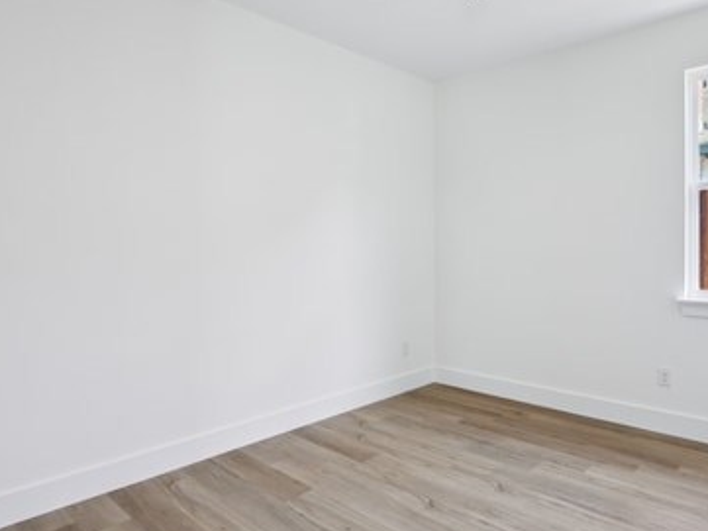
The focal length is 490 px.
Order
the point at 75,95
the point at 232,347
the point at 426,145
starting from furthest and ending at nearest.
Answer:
1. the point at 426,145
2. the point at 232,347
3. the point at 75,95

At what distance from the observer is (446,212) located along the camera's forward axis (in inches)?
168

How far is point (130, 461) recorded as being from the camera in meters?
2.79

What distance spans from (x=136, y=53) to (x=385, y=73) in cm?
188

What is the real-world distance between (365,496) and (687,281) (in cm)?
231

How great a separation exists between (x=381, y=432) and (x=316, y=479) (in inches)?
27.7

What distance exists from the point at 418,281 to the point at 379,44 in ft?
6.33

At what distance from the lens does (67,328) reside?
2614 mm

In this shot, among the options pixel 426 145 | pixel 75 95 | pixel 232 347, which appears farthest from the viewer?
pixel 426 145

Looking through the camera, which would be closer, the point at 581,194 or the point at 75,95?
the point at 75,95

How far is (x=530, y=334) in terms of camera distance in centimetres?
364

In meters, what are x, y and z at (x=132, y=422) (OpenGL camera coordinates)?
(-1.11, -0.81, -2.81)

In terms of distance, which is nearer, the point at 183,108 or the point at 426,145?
the point at 183,108

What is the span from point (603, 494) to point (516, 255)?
1888 millimetres

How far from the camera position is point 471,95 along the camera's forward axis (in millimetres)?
4004

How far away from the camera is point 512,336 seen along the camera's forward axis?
12.3 feet

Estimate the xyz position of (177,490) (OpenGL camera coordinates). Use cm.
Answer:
(-85, -113, -269)

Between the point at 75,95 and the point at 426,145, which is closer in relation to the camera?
the point at 75,95

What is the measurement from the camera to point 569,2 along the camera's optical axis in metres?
2.72

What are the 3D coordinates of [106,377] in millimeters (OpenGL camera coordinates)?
(-1200, -558, -2730)

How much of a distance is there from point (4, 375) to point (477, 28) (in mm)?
3205

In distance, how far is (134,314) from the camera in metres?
2.81

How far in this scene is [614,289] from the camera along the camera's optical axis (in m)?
3.13
